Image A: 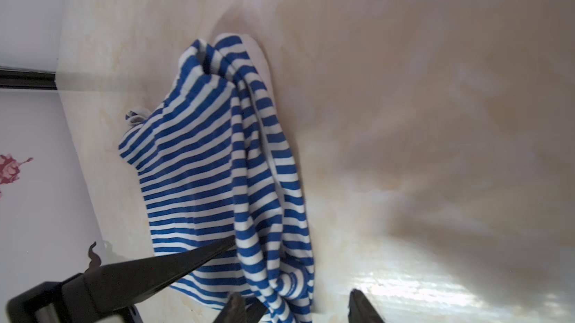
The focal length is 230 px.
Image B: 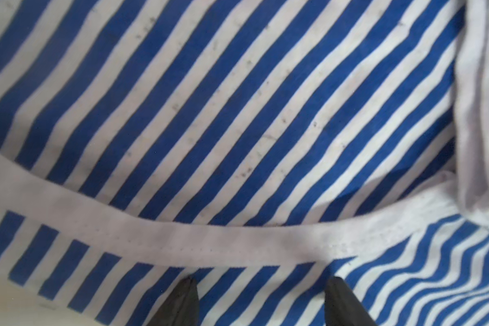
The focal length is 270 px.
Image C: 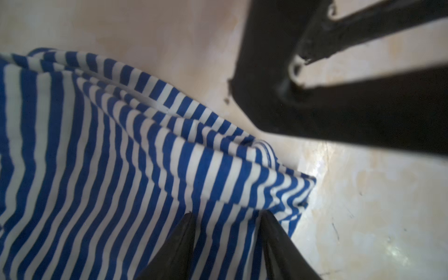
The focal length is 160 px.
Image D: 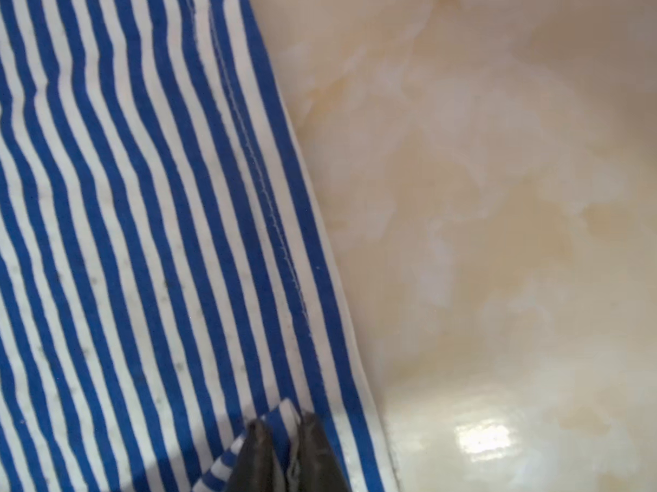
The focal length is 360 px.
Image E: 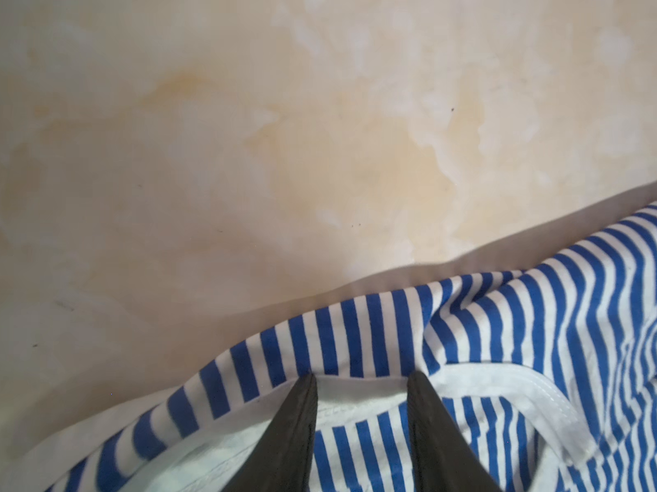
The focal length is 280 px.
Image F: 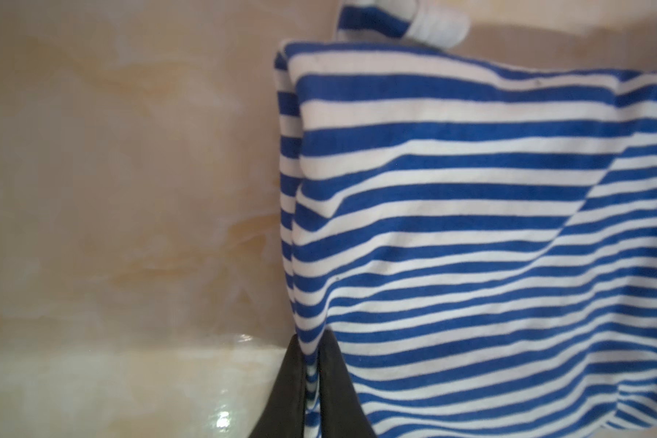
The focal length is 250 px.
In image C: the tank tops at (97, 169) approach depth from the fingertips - 23 mm
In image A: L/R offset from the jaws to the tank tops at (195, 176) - left 81 mm
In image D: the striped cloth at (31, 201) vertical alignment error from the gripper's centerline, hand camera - up 43 mm
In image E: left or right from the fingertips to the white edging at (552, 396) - right
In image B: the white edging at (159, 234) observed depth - 91 mm
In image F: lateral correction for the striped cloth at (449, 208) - right 46 mm
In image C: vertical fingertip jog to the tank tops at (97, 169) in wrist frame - up 22 mm
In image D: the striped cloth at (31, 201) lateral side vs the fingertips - left
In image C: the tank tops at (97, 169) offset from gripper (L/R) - left 84 mm
